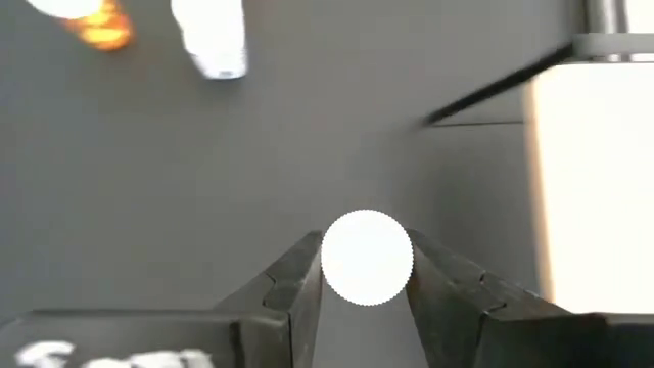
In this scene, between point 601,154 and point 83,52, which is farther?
point 83,52

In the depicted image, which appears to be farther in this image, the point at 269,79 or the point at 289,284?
the point at 269,79

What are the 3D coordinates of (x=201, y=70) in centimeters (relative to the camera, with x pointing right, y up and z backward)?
(-12.3, 11.2, -32.0)

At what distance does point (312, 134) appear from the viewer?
1.100 ft

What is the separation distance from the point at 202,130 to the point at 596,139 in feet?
1.034

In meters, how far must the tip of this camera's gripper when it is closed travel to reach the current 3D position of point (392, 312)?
0.264

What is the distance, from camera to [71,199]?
0.972 feet

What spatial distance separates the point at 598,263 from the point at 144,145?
372 mm

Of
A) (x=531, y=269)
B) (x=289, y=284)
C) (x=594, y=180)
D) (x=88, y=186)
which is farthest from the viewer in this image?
(x=531, y=269)

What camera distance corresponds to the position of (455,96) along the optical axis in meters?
0.362

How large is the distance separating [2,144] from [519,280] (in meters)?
0.527

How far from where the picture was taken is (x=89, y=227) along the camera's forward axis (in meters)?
0.298

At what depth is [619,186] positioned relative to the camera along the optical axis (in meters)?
0.217

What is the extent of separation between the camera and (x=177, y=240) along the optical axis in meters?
0.310

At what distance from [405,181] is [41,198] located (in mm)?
343

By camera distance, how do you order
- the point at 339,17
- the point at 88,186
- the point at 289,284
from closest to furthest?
the point at 289,284 < the point at 88,186 < the point at 339,17

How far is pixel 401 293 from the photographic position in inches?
13.53

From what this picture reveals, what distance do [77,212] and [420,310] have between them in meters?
0.328

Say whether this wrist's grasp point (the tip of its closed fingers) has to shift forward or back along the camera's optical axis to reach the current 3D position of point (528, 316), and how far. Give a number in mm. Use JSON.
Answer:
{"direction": "back", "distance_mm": 55}

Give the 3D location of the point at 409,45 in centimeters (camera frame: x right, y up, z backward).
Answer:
(8.7, 15.1, -35.6)

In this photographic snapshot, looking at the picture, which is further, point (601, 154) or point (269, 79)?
point (269, 79)

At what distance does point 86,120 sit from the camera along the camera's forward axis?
0.301 m

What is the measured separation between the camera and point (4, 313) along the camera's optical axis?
284mm

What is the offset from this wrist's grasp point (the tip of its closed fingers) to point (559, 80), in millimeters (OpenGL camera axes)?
(139, 87, -102)

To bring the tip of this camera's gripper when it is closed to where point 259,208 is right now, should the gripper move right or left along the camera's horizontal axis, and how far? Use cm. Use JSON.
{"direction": "left", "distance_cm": 7.9}

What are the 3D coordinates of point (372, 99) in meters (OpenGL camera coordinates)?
(0.046, 0.090, -0.347)

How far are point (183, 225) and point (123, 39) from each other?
0.593 feet
